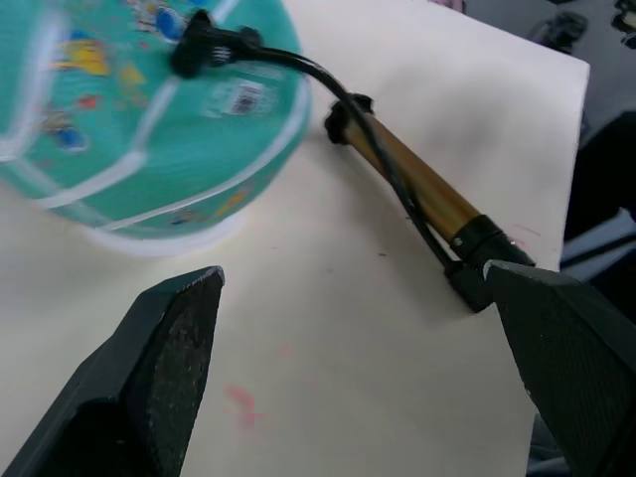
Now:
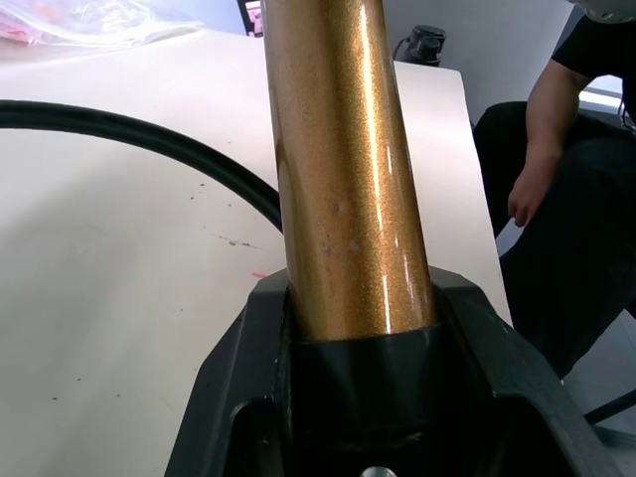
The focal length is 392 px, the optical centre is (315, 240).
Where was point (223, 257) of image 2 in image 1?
hidden
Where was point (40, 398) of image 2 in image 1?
[287, 183]
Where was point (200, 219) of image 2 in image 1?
hidden
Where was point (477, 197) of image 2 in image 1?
[561, 160]
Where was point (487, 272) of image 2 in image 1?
[549, 206]
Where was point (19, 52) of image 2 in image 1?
out of view
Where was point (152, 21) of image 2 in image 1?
out of view
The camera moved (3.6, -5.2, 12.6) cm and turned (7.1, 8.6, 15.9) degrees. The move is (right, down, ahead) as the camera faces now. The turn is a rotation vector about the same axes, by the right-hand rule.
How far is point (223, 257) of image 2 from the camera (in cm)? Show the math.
In image 1: hidden, so can't triangulate
Depth ≈ 20.9 cm
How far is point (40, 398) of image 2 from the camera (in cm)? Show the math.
In image 1: (287, 183)
Lens distortion: small
Corrected for the turn = (287, 183) rotated by (-7.1, -8.6, -15.9) degrees = (220, 249)
Parallax in x = 220 - 40 = 180 px
Pixels from centre = 220 - 315 = -95 px
Depth = (focal length * move right - pixels from centre * move ahead) / parallax = (392 * 3.6 - (-95) * 12.6) / 180 = (1411.2 - (-1197)) / 180 = 2608.2 / 180 = 14.5 cm
